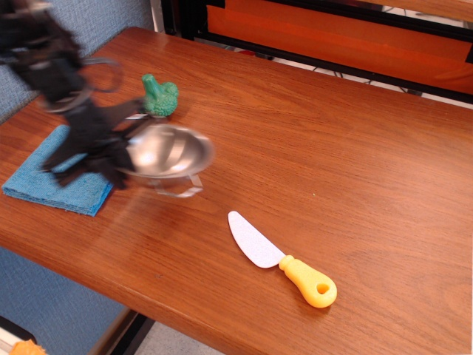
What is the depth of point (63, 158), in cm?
36.6
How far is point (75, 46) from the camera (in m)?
0.338
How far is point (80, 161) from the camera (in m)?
0.386
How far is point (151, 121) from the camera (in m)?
0.403
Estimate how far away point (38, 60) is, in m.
0.313
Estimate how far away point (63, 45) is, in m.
0.306
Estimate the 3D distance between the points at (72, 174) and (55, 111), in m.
0.069
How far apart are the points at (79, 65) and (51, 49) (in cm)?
2.1
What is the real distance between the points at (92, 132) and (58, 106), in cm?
3.8
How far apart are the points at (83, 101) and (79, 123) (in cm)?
2.4
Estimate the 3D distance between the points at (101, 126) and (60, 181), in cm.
6.0
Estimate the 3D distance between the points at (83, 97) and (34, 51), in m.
0.046
